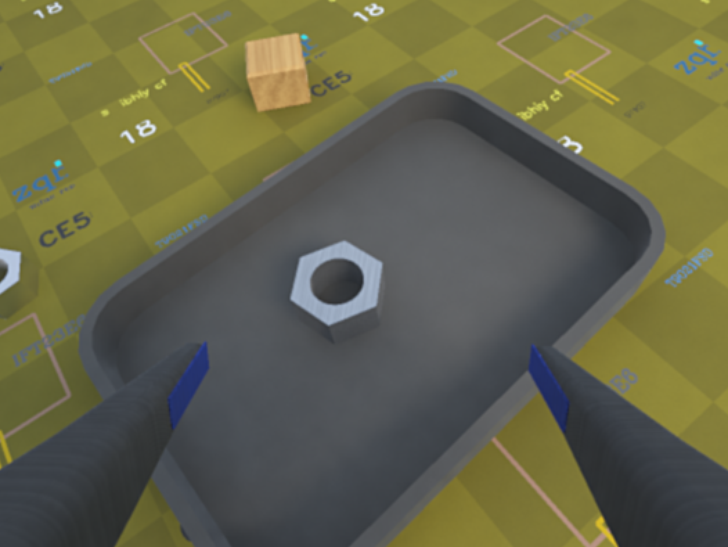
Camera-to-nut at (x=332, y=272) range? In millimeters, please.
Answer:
~212 millimeters.
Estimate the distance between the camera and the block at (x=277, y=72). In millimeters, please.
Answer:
~263 millimeters.
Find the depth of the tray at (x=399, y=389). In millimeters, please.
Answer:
~192 millimeters.
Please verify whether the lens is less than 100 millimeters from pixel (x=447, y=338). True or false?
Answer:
False.
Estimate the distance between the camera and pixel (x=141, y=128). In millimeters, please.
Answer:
~285 millimeters.
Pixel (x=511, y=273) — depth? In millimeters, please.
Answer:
~213 millimeters.
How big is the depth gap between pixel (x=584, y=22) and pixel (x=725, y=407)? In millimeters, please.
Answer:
~118 millimeters.
